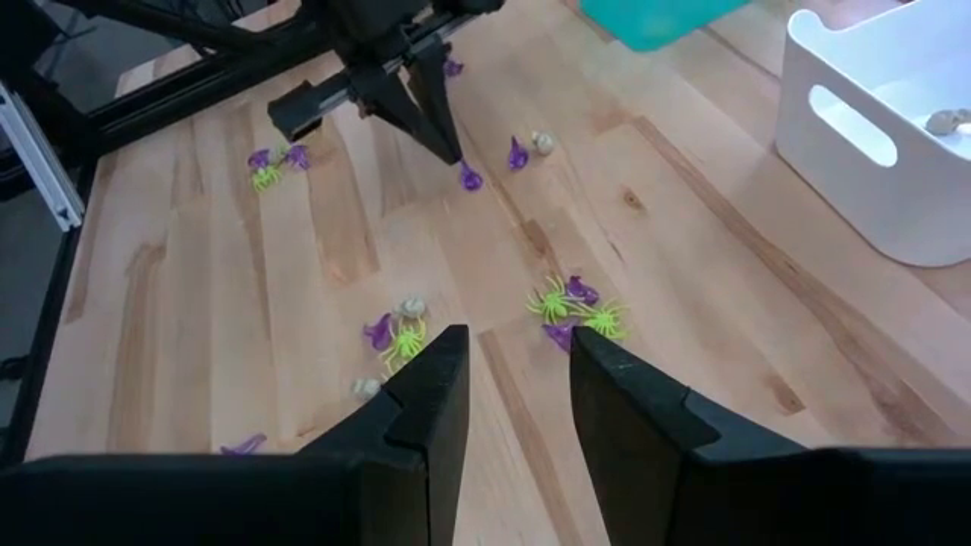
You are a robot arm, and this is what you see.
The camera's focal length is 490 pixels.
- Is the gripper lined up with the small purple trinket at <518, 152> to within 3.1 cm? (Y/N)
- Y
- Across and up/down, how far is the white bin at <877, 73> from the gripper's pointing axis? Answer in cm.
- Aligning the claw with the white bin at <877, 73> in the end effector's frame takes 23.4 cm right and 6.5 cm up.
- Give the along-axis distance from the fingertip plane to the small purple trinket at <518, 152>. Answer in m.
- The small purple trinket at <518, 152> is 0.284 m ahead.
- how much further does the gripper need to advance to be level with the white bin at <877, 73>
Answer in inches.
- 9.1 in in the pointing direction.
